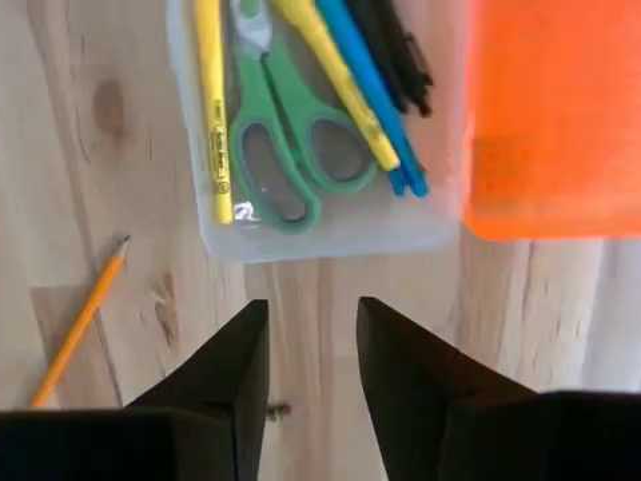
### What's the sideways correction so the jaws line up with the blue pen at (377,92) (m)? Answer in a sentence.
Compared with the fingertips, the blue pen at (377,92) sits off to the side by 0.042 metres to the right.

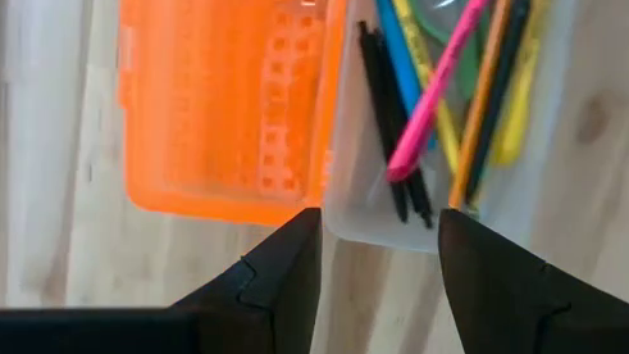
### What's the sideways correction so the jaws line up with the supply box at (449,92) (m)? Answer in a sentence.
Compared with the fingertips, the supply box at (449,92) sits off to the side by 0.057 metres to the right.

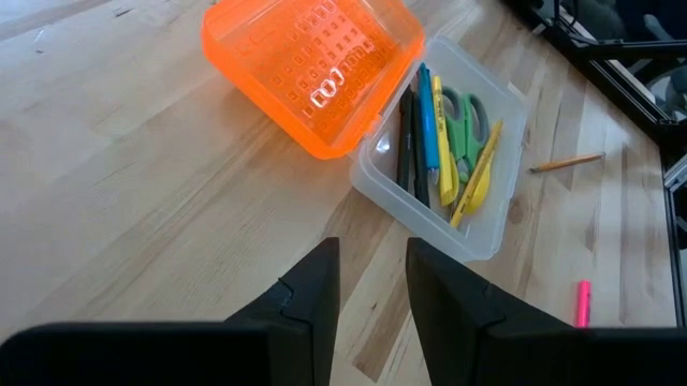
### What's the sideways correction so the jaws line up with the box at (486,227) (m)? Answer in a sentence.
Compared with the fingertips, the box at (486,227) sits off to the side by 0.112 metres to the right.

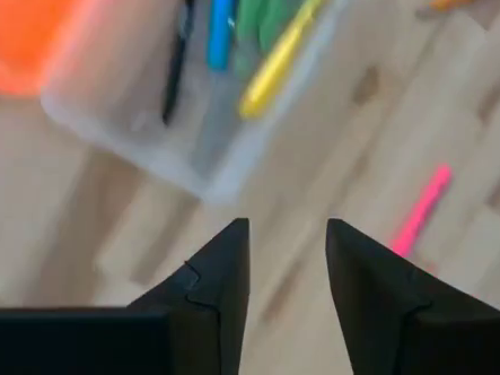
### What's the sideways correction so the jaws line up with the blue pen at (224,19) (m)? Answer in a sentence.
Compared with the fingertips, the blue pen at (224,19) sits off to the side by 0.035 metres to the left.

